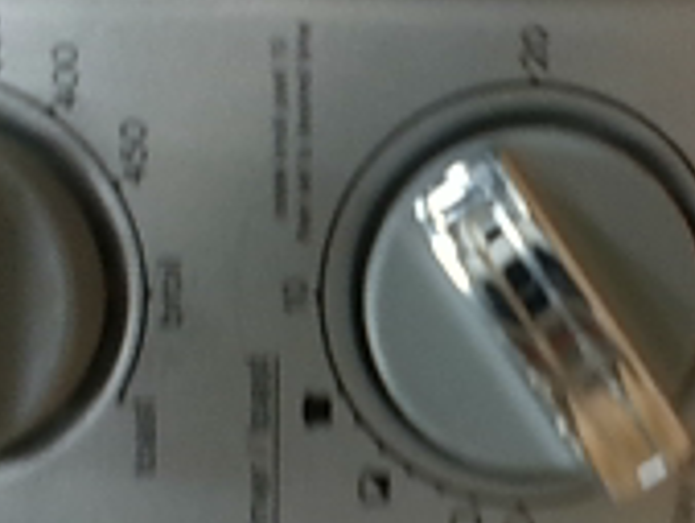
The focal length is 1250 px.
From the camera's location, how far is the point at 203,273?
13.2 cm

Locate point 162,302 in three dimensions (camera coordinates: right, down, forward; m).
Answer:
(-0.019, 0.004, 0.132)

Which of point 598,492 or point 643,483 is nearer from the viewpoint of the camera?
point 643,483

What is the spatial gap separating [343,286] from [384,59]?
0.024 m

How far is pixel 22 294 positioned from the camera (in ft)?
0.415

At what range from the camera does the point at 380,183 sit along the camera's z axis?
0.131 m

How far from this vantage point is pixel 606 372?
11.0cm

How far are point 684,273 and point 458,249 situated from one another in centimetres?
2.7

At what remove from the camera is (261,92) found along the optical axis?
13.0cm

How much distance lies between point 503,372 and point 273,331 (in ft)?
0.081

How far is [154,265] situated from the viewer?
0.132 metres

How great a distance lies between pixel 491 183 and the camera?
0.112 metres

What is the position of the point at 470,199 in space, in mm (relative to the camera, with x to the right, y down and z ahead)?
(11, -6, 112)

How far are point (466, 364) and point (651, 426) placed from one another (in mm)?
22

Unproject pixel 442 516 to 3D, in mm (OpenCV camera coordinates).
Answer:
(10, 28, 134)

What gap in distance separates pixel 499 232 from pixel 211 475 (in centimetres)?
4.4

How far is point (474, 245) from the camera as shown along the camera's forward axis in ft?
0.368

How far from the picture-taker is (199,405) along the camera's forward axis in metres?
0.133

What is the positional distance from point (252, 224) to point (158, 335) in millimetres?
15
